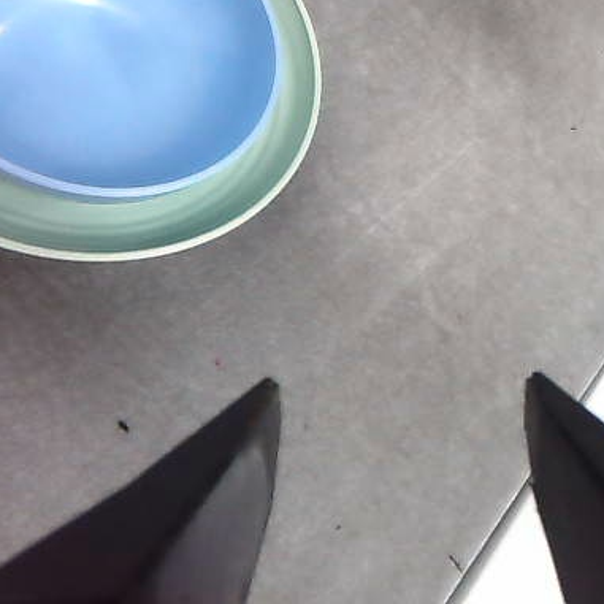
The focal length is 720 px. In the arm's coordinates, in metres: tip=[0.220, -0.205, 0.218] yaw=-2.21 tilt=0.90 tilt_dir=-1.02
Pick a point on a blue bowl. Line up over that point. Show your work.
Blue bowl: pixel (81, 32)
Where the gripper would land: (195, 501)
Gap right in the image ≈ -0.077 m
Gap up in the image ≈ 0.184 m
Image right, in the arm's axes = (cos(yaw), sin(yaw)) = (cos(-2.21), sin(-2.21)) = (-0.597, -0.803)
Image up, in the arm's axes = (-sin(yaw), cos(yaw)) = (0.803, -0.597)
Move = gap right × image right + gap up × image up = -0.077 × (-0.597, -0.803) + 0.184 × (0.803, -0.597) = (0.194, -0.048) m
Goal = tip + move = (0.220, -0.205) + (0.194, -0.048) = (0.414, -0.253) m
Length of the move = √(0.194² + (-0.048)²) = 0.200 m
Lined up to begin with (within 0.02 m)? 0.200 ≥ 0.02, so no
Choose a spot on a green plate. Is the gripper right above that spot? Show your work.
Green plate: pixel (10, 214)
Where the gripper would land: (195, 501)
Gap right in the image ≈ -0.082 m
Gap up in the image ≈ 0.086 m
Image right, in the arm's axes = (cos(yaw), sin(yaw)) = (cos(-2.21), sin(-2.21)) = (-0.597, -0.803)
Image up, in the arm's axes = (-sin(yaw), cos(yaw)) = (0.803, -0.597)
Move = gap right × image right + gap up × image up = -0.082 × (-0.597, -0.803) + 0.086 × (0.803, -0.597) = (0.118, 0.015) m
Goal = tip + move = (0.220, -0.205) + (0.118, 0.015) = (0.338, -0.190) m
Length of the move = √(0.118² + 0.015²) = 0.119 m
Lined up (within 0.02 m)? 0.119 ≥ 0.02, so no
